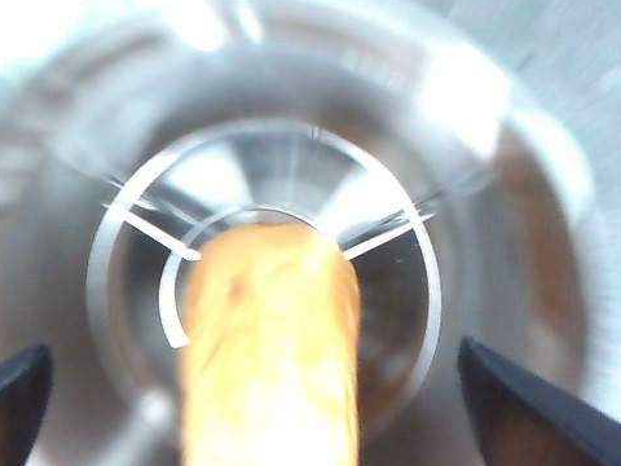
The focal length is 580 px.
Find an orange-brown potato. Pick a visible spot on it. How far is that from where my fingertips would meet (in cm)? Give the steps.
Where the fingertips would meet: pixel (259, 360), depth ≈ 12.3 cm
Orange-brown potato: pixel (271, 379), depth ≈ 13.3 cm
Forward = object depth - fingertip depth = 13.3 - 12.3 = 1.0 cm
Right of the fingertips ≈ 0.3 cm
Down from the fingertips ≈ 0.7 cm
Straight-line distance = √(forward² + right² + down²) = √(1.0² + 0.3² + 0.7²) = 1.3 cm
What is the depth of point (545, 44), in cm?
25.4
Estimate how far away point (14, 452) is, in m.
0.107
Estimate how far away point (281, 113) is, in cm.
25.5
